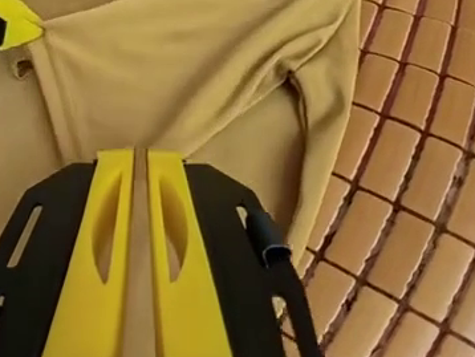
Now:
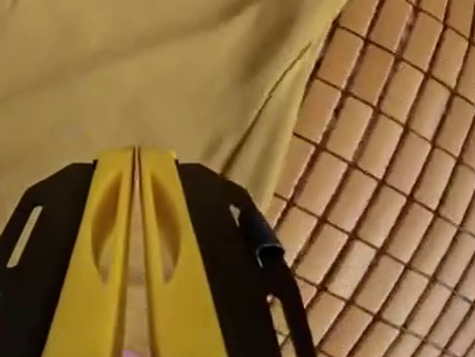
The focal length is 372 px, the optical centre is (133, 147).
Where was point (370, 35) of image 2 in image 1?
[405, 195]
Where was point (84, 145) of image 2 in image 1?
hidden
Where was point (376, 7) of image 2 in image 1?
[414, 156]
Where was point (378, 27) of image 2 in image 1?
[416, 183]
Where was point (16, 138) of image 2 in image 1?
out of view
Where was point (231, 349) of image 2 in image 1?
on the gripper
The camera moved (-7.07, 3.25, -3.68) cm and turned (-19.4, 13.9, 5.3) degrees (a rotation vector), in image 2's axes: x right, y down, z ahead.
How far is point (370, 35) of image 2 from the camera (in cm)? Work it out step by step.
In image 1: (405, 195)
Lens distortion: too large to triangulate
Depth ≈ 22.6 cm
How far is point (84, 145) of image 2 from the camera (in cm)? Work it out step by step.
In image 1: hidden, so can't triangulate
Depth ≈ 27.3 cm
